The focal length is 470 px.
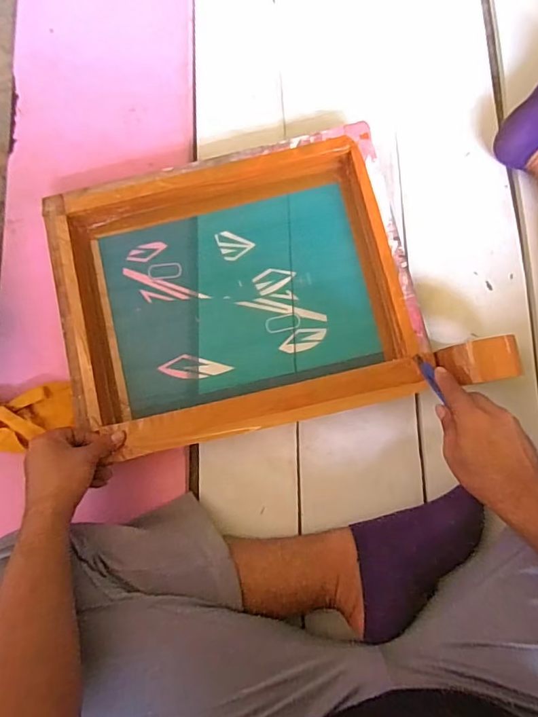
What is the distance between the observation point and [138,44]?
704 mm

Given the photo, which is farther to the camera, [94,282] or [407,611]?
[94,282]

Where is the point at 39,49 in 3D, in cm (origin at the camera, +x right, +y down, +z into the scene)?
(-34.1, -46.1, 70.3)

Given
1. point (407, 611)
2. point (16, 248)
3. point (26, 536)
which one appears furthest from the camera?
point (16, 248)

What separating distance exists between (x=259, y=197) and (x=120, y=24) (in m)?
0.350

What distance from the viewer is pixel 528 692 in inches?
17.75

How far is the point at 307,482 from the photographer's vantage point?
2.029ft

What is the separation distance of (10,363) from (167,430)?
250mm

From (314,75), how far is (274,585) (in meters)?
0.685

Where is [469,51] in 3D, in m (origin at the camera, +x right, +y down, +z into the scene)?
(0.287, -0.441, 0.678)

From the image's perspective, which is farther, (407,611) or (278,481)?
(278,481)

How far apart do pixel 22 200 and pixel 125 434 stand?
37.3 centimetres

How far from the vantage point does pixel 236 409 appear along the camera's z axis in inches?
24.15

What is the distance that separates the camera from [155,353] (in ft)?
2.137

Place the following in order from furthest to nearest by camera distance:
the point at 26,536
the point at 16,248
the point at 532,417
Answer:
1. the point at 16,248
2. the point at 532,417
3. the point at 26,536

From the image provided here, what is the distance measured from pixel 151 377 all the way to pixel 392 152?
46.1cm

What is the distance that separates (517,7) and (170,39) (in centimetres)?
50.4

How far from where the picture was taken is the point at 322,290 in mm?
652

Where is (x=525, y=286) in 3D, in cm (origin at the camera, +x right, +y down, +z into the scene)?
(33.9, -9.5, 62.5)

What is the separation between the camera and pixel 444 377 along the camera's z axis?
0.525 metres

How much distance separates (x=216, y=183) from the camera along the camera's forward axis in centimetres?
64.4

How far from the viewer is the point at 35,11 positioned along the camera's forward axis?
707 mm

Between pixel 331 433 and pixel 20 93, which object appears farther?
pixel 20 93
